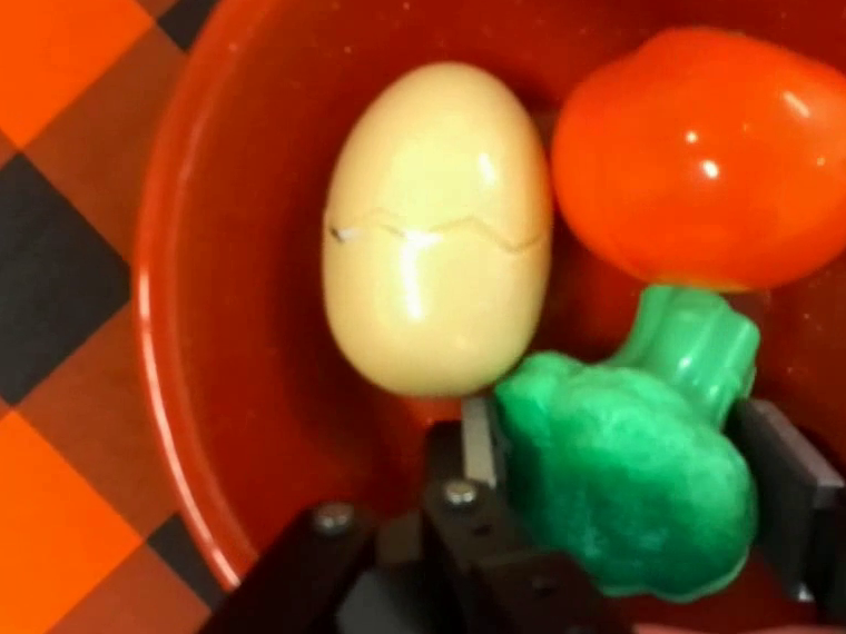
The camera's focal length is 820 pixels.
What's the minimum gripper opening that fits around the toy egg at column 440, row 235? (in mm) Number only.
43
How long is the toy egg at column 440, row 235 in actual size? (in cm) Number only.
6.3
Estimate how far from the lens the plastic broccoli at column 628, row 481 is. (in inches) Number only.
5.7
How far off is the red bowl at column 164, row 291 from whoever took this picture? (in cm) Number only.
14.6
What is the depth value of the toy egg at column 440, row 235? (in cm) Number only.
14.5
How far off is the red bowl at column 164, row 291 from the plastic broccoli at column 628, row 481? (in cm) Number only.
8.9
